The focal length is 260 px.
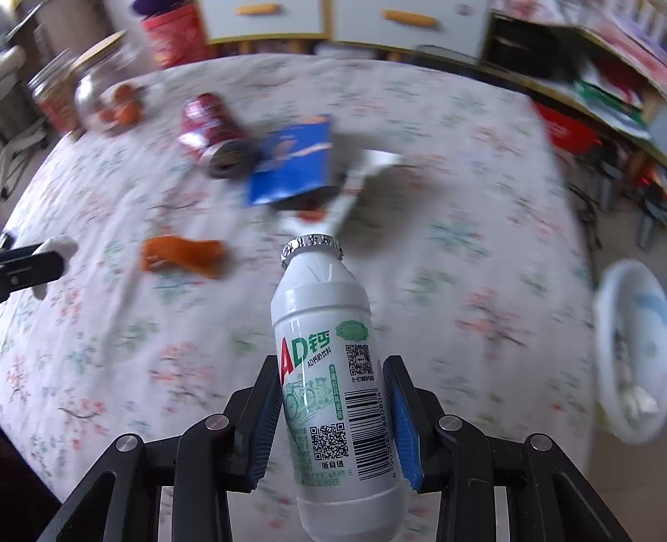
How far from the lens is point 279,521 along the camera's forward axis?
14.0 cm

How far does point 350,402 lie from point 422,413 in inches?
0.93

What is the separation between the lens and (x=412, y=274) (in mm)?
205

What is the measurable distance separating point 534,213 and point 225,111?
0.301 m

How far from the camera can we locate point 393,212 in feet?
0.726

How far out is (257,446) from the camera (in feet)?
0.233

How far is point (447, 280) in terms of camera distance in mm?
201

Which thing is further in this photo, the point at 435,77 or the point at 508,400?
the point at 435,77

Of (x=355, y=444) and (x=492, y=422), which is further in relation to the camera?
(x=492, y=422)

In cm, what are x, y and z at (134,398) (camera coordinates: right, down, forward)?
(-16.0, 9.4, 17.7)

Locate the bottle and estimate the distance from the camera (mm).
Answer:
(329, 375), 91 mm

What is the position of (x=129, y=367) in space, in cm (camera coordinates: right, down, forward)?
(-16.9, 7.3, 18.8)

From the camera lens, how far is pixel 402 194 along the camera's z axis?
8.96 inches

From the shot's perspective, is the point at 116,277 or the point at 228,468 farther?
the point at 116,277

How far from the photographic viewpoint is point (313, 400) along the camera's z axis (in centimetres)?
8.9

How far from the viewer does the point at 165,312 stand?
20.7cm

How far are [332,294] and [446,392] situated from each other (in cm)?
12.3

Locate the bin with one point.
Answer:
(630,355)

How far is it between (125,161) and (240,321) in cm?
29.9

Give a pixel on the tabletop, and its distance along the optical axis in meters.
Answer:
(480, 259), 0.205 meters
